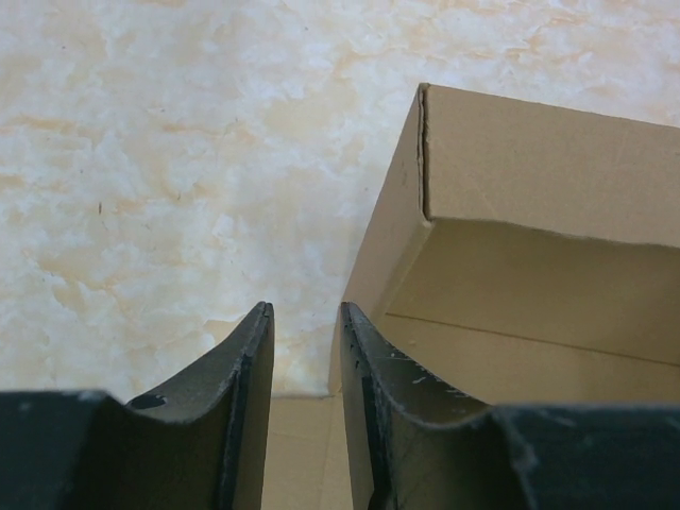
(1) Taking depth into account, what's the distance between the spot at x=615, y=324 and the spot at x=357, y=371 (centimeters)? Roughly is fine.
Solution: As the crow flies, the spot at x=615, y=324 to the spot at x=357, y=371 is 23 cm.
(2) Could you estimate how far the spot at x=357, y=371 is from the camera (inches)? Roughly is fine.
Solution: The estimated depth of the spot at x=357, y=371 from the camera is 4 in.
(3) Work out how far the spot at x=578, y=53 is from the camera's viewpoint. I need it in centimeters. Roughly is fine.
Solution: The range from the camera to the spot at x=578, y=53 is 42 cm.
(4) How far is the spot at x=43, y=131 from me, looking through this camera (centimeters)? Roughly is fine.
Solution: Measured from the camera, the spot at x=43, y=131 is 33 cm away.
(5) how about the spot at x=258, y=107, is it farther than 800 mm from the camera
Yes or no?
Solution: no
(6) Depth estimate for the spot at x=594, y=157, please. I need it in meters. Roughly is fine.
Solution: Along the camera's viewing axis, the spot at x=594, y=157 is 0.16 m out.
